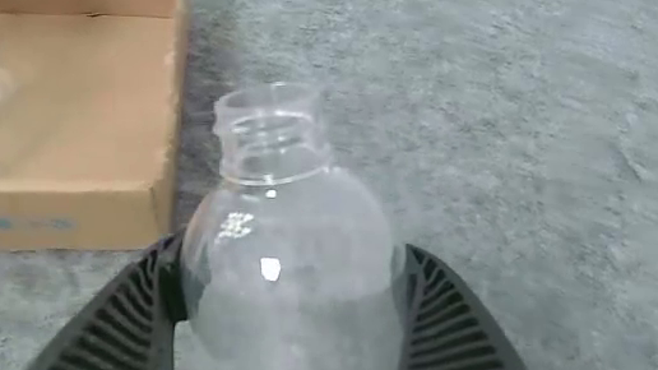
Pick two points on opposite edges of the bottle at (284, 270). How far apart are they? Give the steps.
True size ≈ 4.5 cm
Edges: (182, 270), (403, 270)
Apparent size = 403 - 182 = 221 px
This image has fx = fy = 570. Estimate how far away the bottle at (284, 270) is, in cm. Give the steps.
Distance = focal length * true size / apparent size = 570 * 4.5 / 221 = 11.6 cm
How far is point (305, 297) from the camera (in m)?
0.11
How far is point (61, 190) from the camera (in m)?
0.21
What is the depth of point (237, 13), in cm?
33.7
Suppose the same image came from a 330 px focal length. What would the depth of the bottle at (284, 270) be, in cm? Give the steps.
Distance = focal length * true size / apparent size = 330 * 4.5 / 221 = 6.7 cm
